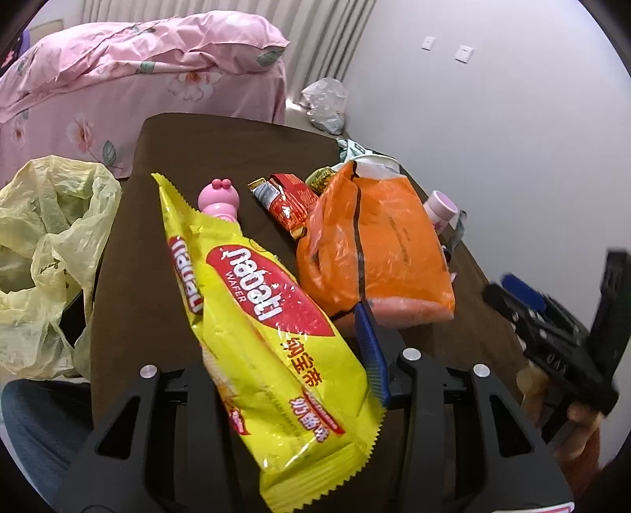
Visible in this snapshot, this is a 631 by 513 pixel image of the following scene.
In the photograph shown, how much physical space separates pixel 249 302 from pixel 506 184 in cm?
87.4

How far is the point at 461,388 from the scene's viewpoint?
6.1 cm

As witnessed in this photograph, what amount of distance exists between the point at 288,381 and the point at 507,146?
3.033 feet

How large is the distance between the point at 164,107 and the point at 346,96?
1626 millimetres

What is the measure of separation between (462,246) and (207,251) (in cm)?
45.1

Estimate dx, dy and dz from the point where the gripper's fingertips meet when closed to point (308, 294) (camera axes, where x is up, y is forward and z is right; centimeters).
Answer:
(0.6, 3.1, -0.2)

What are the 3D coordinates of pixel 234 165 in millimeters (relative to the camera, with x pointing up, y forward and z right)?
(109, 281, -98)

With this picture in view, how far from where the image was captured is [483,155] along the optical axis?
2.207 ft

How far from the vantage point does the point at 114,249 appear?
5.98 inches

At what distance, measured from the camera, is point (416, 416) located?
0.049 meters

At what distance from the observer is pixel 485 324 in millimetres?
272

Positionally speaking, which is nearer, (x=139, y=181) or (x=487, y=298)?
(x=487, y=298)

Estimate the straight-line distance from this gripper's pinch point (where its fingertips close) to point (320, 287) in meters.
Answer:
0.028

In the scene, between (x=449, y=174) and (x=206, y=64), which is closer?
(x=206, y=64)

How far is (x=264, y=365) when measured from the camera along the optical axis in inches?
2.43

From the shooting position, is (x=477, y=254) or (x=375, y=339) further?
(x=477, y=254)

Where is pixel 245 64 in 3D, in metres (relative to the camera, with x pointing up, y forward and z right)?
(0.344, 0.334, -0.123)

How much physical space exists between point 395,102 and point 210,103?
46.27 inches

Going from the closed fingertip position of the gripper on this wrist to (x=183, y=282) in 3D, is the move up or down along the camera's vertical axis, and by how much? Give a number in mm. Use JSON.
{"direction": "up", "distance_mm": 25}

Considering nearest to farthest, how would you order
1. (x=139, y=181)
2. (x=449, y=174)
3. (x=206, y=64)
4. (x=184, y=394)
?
(x=184, y=394) → (x=139, y=181) → (x=206, y=64) → (x=449, y=174)

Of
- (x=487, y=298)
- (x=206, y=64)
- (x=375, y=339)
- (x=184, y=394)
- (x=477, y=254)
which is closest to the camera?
(x=184, y=394)

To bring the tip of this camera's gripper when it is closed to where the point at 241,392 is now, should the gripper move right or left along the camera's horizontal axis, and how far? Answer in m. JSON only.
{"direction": "left", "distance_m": 0.020}

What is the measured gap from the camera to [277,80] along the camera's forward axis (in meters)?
0.411

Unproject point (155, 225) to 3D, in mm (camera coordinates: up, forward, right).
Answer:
(23, 182, -140)

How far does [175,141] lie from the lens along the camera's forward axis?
271mm

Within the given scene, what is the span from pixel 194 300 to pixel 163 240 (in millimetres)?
141

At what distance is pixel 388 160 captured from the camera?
1.121 feet
